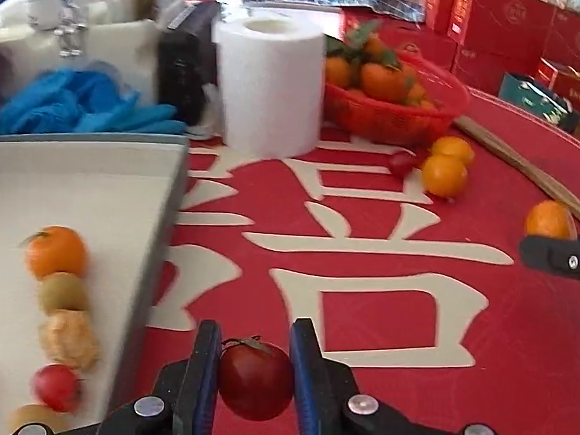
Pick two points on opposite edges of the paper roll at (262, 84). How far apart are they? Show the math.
True span ≈ 8.0 cm
Edges: (218, 88), (324, 79)
Span in the image = sqrt((324 - 218)^2 + (88 - 79)^2) = 106 px
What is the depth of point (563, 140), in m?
0.387
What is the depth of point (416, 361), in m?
0.181
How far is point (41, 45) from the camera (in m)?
0.274
